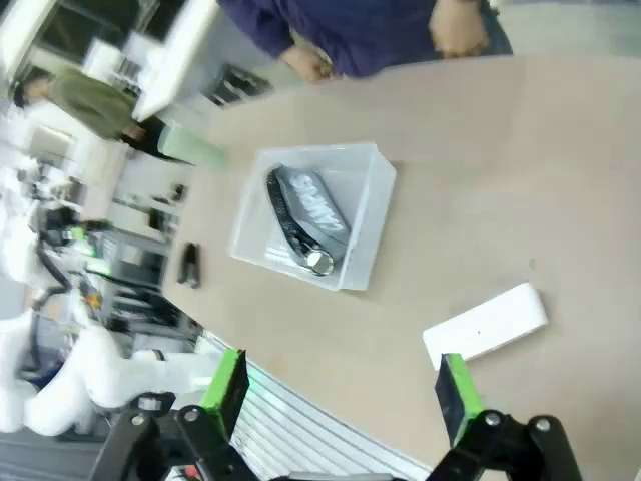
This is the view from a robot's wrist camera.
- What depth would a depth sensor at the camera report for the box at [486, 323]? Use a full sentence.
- As far as I can tell, the box at [486, 323] is 13.3 inches from the camera.
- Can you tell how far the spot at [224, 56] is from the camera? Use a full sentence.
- Measured from the camera, the spot at [224, 56] is 102.4 inches away.
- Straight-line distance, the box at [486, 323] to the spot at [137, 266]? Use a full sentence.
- The spot at [137, 266] lies at a distance from the box at [486, 323] of about 80.2 inches.
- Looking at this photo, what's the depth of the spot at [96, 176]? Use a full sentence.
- The photo places the spot at [96, 176] at a depth of 77.3 inches.
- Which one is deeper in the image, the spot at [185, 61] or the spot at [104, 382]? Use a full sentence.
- Measured from the camera, the farther of the spot at [104, 382] and the spot at [185, 61] is the spot at [185, 61].
